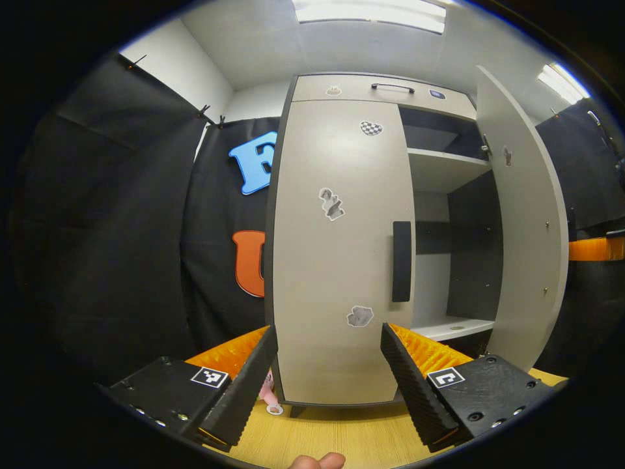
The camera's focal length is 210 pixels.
Question: Is it the case that the spot at (319, 378) lies farther from the camera than the spot at (253, 310)?
1) Yes 2) No
Answer: 2

Question: What's the camera's distance to the spot at (197, 177)?
1) 59 inches 2) 31 inches
Answer: 2

Question: Has the spot at (249, 233) got more than 12 inches of space between it and the camera?
1) Yes 2) No
Answer: 1

Question: Who is nearer to the camera, the spot at (372, 185) or the spot at (252, 185)?
1) the spot at (372, 185) 2) the spot at (252, 185)
Answer: 1

Question: Let me know the depth of the spot at (171, 294).
1) 53 inches 2) 11 inches 3) 25 inches 4) 114 inches
Answer: 3

